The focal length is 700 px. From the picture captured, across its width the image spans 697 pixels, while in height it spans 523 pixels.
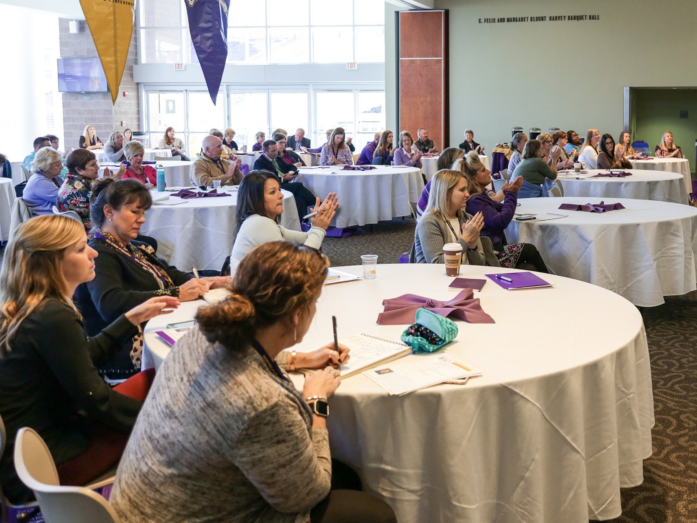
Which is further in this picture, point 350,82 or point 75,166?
point 350,82

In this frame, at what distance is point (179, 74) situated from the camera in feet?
60.9

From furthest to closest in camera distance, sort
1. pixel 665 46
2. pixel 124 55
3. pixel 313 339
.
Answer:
pixel 665 46 → pixel 124 55 → pixel 313 339

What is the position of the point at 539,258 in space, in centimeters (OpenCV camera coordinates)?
(134, -2, 489)

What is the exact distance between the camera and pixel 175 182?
1030 centimetres

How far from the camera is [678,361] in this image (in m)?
4.36

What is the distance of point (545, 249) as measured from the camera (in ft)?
16.6

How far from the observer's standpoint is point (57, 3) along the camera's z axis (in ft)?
49.9

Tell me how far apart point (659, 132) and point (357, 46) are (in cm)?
807

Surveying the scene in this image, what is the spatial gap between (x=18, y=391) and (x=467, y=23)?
1585cm

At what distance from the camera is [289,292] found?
1488 mm

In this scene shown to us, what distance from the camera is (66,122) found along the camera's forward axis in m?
17.6

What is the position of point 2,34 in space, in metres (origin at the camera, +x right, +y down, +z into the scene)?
(-7.59, -4.99, 15.38)

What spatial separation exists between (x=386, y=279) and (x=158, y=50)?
684 inches

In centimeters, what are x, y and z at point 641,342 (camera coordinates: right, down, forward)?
(104, 29, 248)

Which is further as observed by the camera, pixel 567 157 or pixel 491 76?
pixel 491 76

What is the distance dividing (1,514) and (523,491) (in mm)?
1491

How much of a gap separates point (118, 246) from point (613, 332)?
6.89 feet

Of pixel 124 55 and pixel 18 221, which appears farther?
pixel 18 221

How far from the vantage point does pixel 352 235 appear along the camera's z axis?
30.1 ft

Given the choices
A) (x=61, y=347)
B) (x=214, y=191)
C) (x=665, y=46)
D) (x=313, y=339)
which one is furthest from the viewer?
(x=665, y=46)

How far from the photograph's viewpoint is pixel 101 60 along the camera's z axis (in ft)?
15.2

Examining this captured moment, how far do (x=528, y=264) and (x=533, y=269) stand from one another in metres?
0.06
